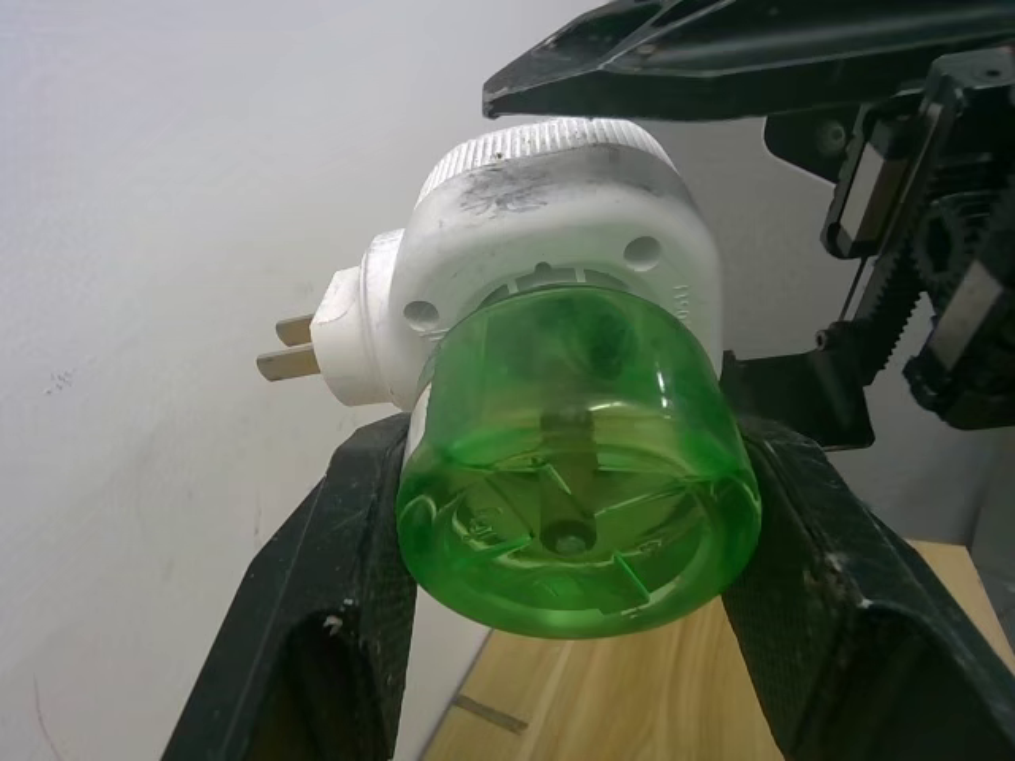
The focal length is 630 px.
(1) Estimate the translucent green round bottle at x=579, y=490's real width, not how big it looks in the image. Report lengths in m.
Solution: ~0.037 m.
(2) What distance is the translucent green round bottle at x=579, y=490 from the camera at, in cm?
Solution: ~6.7 cm.
